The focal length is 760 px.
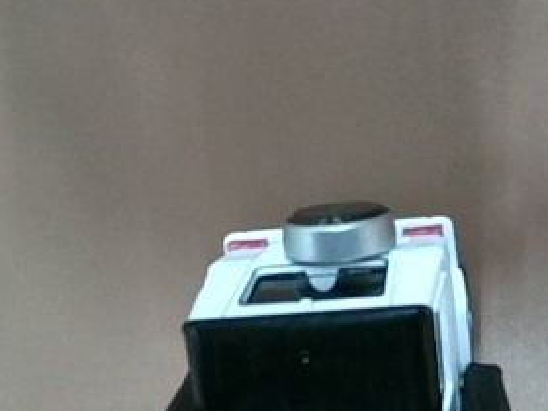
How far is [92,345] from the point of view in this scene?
19.7 centimetres

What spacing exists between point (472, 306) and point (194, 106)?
0.255 feet

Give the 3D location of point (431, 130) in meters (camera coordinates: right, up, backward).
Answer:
(0.035, 0.017, -0.164)

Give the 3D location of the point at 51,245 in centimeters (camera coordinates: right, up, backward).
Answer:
(-5.2, -0.9, -19.4)

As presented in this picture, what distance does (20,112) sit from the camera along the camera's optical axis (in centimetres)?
18.9

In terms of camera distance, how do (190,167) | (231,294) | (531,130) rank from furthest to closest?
(190,167)
(531,130)
(231,294)

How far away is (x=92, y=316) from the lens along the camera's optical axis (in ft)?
0.640

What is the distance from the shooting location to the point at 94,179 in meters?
0.187

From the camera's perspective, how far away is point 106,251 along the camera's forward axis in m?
0.191

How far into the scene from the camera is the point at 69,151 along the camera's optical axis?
187mm

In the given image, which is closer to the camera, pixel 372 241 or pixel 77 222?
pixel 372 241

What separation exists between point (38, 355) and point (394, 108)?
107mm

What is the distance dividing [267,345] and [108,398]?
85mm

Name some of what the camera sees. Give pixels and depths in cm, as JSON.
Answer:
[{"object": "jeep", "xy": [419, 288], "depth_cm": 12.6}]

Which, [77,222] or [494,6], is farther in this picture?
[77,222]

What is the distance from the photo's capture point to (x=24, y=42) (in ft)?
0.605

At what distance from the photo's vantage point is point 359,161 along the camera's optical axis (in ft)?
0.556
